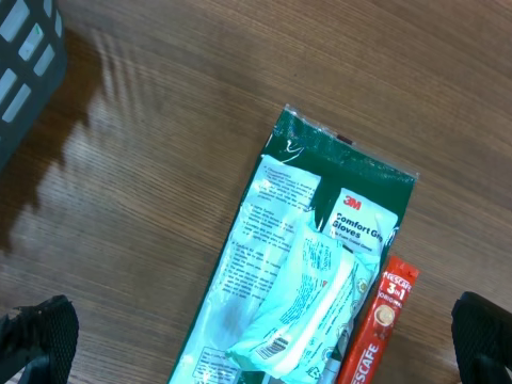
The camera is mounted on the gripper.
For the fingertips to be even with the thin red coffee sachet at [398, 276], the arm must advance 17.0 centimetres.
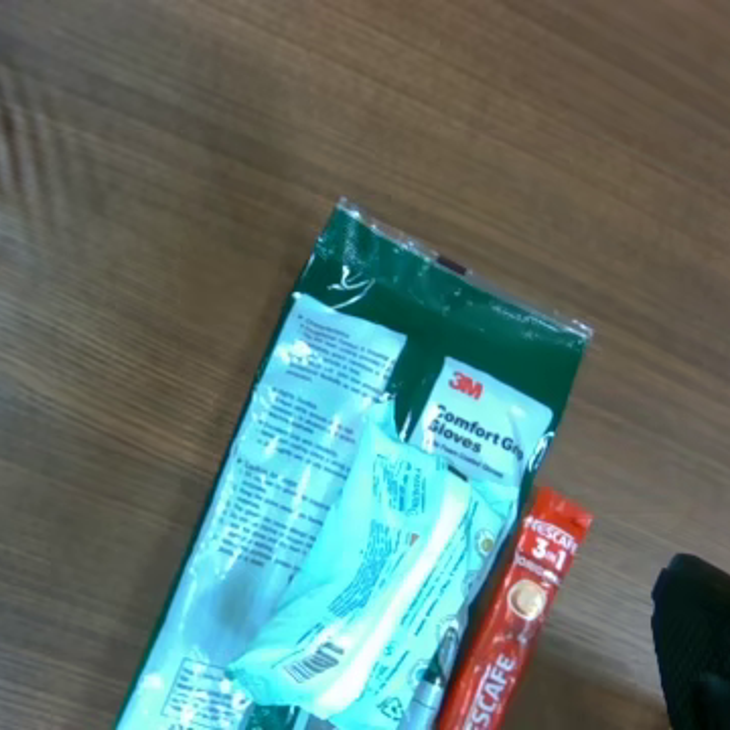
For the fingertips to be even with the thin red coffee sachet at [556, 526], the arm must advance 17.3 centimetres.
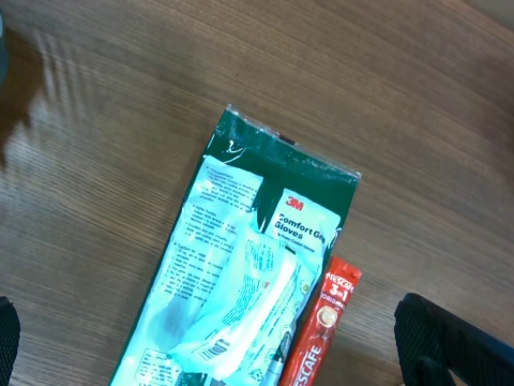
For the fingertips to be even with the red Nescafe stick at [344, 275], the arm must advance 17.2 centimetres.
